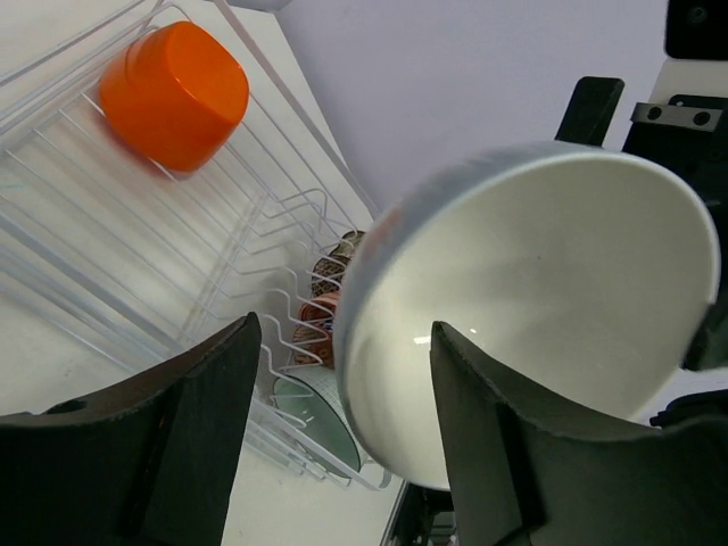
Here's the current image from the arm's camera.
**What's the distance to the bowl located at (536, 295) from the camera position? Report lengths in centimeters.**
17.9

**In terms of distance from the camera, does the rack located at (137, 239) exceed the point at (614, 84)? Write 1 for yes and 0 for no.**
1

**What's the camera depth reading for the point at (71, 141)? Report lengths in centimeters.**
36.4

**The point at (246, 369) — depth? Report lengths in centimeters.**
13.4

